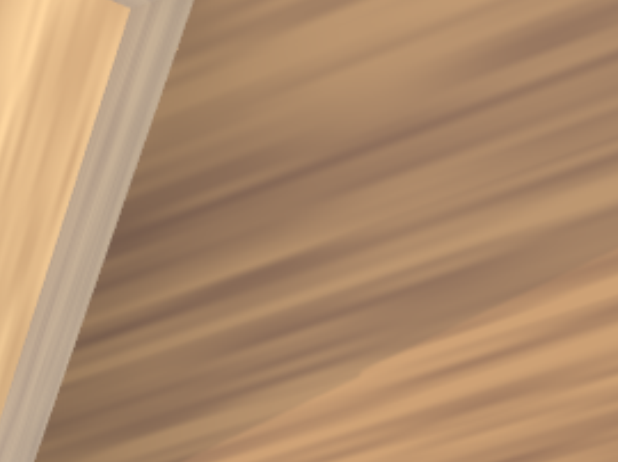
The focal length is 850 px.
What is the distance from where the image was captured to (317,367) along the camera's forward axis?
13.2cm

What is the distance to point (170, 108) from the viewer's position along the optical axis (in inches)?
4.73

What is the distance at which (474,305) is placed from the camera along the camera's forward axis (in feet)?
0.415

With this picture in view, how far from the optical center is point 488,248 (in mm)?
123

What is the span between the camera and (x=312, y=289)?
0.128m
